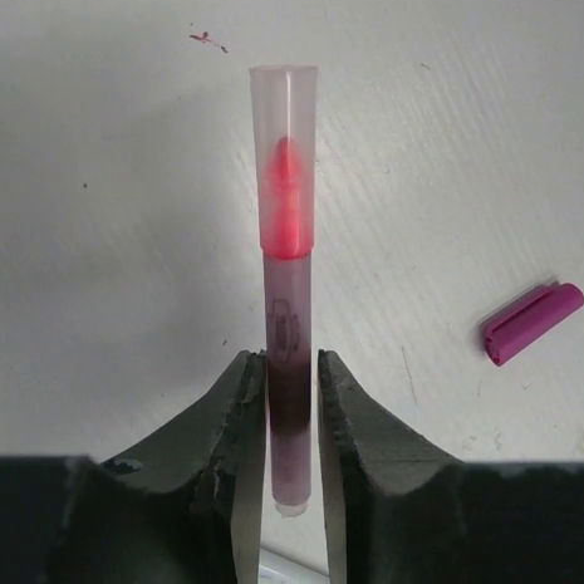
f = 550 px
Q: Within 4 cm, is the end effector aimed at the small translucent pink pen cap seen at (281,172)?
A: no
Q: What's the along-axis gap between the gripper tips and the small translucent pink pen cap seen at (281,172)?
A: Roughly 0.005 m.
